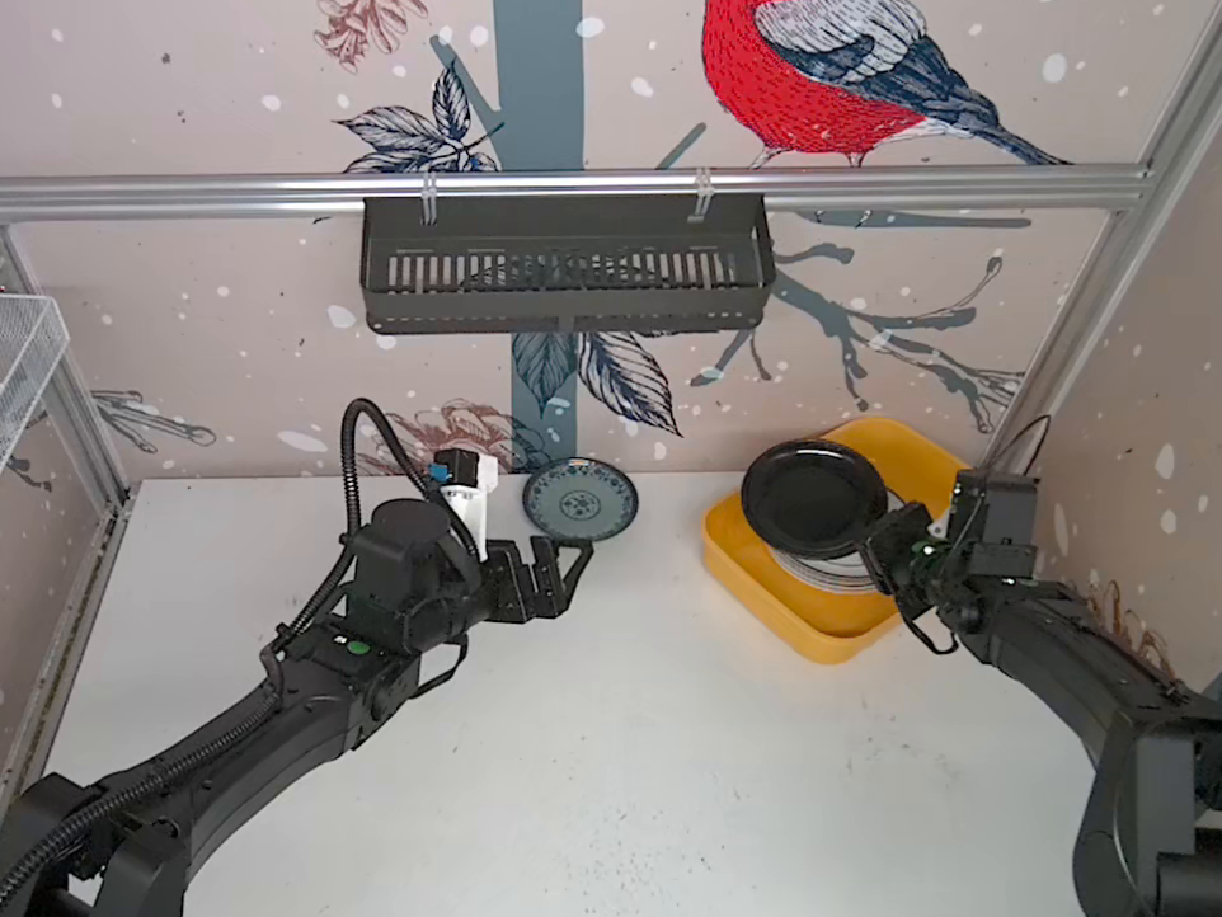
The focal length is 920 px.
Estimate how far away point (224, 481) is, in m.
1.238
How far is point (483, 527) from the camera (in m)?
1.172
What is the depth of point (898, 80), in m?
0.893
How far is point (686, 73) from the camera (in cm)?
89.2
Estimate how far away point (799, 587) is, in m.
1.097
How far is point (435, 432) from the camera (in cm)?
122.1
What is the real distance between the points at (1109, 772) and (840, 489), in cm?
52.1
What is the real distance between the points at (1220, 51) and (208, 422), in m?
1.127
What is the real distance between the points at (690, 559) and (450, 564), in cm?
56.5
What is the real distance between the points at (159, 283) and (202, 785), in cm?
73.5
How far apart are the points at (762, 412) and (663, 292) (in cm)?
22.8
